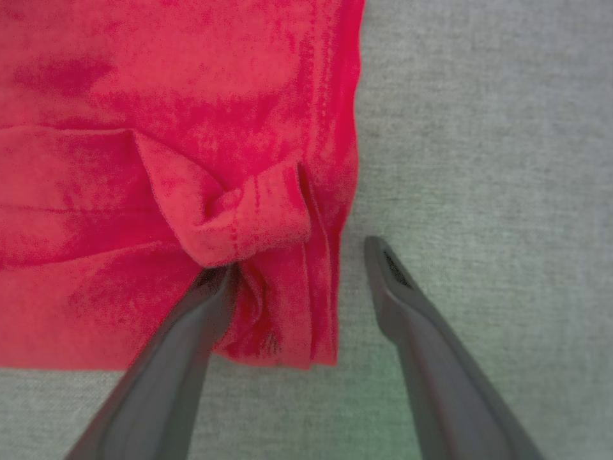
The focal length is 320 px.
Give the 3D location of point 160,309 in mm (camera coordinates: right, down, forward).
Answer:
(-44, 24, 92)

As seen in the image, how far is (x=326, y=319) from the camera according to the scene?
0.094 m

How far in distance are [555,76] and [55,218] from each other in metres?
0.162

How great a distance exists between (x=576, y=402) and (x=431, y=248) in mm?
75

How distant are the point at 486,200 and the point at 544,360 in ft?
0.185

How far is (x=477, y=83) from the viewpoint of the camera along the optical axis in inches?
3.88

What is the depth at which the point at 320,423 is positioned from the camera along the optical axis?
9.7cm

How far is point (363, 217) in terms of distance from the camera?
9.5 cm

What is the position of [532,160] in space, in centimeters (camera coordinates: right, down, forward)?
(7.2, -2.2, 10.0)

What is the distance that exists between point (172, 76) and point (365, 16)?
0.061 m

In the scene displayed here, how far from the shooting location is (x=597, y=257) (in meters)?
0.103

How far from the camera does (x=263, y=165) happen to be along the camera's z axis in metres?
0.092

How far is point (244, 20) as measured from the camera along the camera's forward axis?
0.296 feet

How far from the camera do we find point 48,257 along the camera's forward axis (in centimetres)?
8.9

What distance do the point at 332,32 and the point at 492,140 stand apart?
5.9cm

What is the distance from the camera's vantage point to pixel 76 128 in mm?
87

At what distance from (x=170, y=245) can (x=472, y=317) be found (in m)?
0.096

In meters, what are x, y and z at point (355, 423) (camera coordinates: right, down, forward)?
(0.015, 0.061, 0.098)
